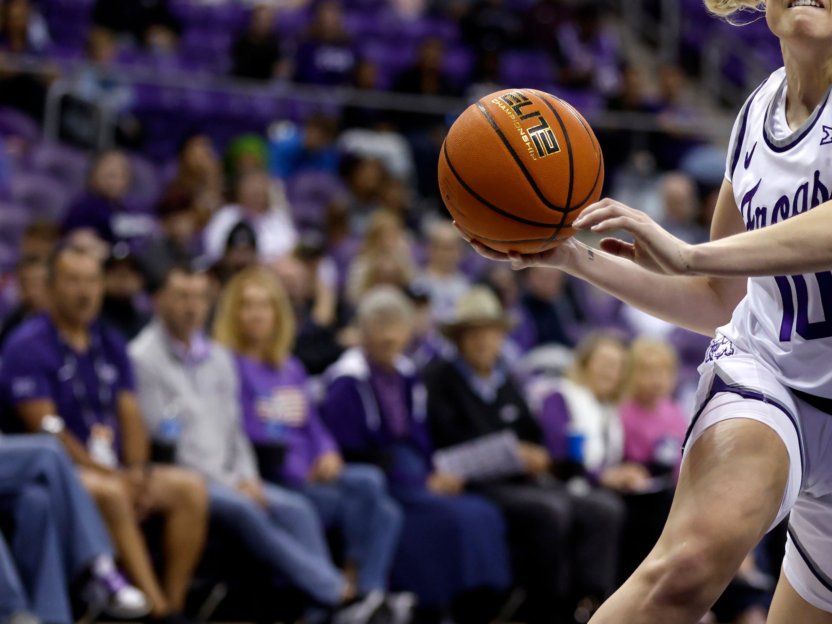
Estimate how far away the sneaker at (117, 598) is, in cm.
999.2
